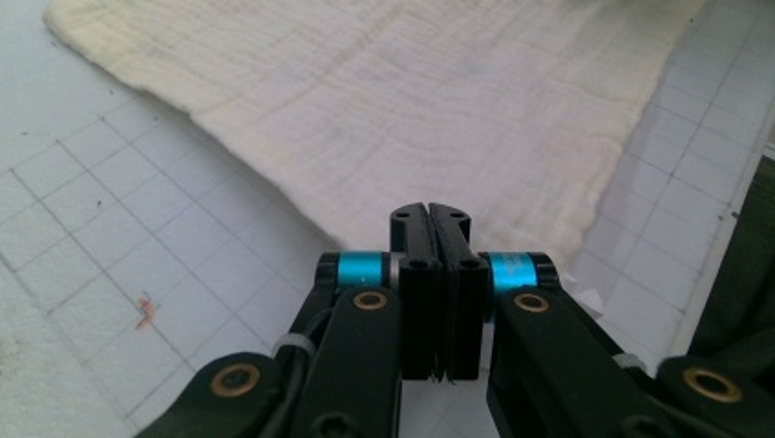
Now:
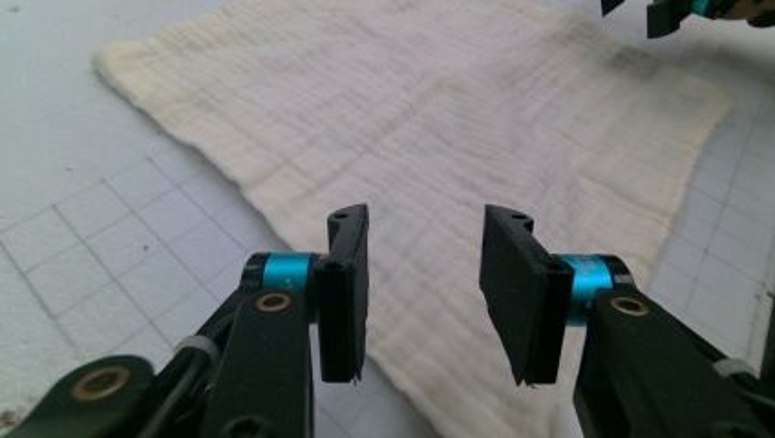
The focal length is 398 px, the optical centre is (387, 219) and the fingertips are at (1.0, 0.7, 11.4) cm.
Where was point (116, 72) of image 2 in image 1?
[68, 28]
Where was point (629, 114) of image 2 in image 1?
[600, 16]
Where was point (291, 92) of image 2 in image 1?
[243, 32]
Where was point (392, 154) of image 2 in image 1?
[345, 83]
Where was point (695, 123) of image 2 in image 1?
[671, 18]
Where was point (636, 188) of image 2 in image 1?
[606, 86]
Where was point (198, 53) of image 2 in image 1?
[148, 2]
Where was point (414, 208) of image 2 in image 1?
[366, 129]
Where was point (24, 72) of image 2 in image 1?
out of view
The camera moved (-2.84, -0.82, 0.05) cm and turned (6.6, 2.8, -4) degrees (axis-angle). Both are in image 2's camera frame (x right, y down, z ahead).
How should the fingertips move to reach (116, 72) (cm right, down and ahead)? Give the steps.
Same point in image 1: (68, 28)
Lens distortion: small
With the camera's turn undone = (68, 28) rotated by (-6.6, -2.8, 4) degrees = (65, 54)
Disparity in x = 65 - 116 = -51 px
Pixels from centre = 65 - 387 = -322 px
Depth = (focal length · move right - pixels from centre · move ahead) / disparity = (398 · (-2.84) - (-322) · 0.05) / (-51) = (-1130.32 - (-16.1)) / (-51) = -1114.22 / (-51) = 21.8 cm
Right of the camera ≈ -15.0 cm
Down from the camera ≈ -8.1 cm
Offset = (right, down, depth) - fingertips = (-15.0, -8.1, 21.8) - (1.0, 0.7, 11.4) = (-16.0, -8.8, 10.4) cm
Is that point where the fingertips would close? no
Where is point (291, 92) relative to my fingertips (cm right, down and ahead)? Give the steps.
Same point in image 1: (243, 32)
Lens distortion: small
With the camera's turn undone = (243, 32) rotated by (-6.6, -2.8, 4) degrees = (240, 73)
Disparity in x = 240 - 291 = -51 px
Pixels from centre = 240 - 387 = -147 px
Depth = (focal length · move right - pixels from centre · move ahead) / disparity = (398 · (-2.84) - (-147) · 0.05) / (-51) = (-1130.32 - (-7.35)) / (-51) = -1122.97 / (-51) = 22.0 cm
Right of the camera = (x - centre x) · depth / focal length = (291 - 387) · 22.0 / 398 = -5.3 cm
Down from the camera = (y - centre y) · depth / focal length = (92 - 219) · 22.0 / 398 = -7.0 cm
Offset = (right, down, depth) - fingertips = (-5.3, -7.0, 22.0) - (1.0, 0.7, 11.4) = (-6.3, -7.7, 10.6) cm
Is that point where the fingertips would close? no
